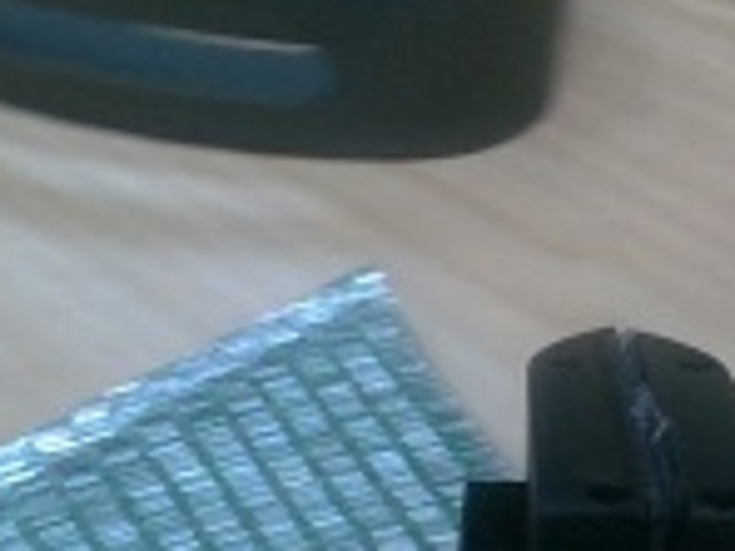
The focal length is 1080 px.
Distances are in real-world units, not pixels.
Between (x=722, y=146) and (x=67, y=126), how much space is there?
13.0 centimetres

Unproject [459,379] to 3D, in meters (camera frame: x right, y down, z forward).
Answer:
(0.016, 0.018, 0.184)

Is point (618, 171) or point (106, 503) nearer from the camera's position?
point (106, 503)

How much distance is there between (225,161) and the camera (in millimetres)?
212

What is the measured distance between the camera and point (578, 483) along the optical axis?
8.1cm

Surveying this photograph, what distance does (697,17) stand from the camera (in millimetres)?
245

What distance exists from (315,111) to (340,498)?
7.4cm

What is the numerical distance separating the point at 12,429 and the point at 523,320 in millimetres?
86

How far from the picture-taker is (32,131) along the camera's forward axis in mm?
214

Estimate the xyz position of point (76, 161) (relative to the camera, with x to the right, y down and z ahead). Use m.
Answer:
(-0.053, -0.020, 0.210)

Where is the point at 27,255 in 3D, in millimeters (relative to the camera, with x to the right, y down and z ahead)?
(-58, -3, 197)

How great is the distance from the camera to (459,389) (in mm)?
183

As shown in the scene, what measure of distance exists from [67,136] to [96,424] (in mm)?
63

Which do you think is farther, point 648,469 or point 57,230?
point 57,230

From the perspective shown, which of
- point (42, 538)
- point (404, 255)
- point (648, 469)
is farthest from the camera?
point (404, 255)

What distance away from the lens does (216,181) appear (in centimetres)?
20.9

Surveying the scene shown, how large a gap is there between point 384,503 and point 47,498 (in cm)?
5.1

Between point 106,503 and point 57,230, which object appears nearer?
point 106,503

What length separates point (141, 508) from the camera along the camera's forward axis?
16.8 cm

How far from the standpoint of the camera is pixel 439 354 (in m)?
0.187

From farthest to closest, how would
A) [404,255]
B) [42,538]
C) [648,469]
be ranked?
[404,255] → [42,538] → [648,469]

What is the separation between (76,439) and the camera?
176mm
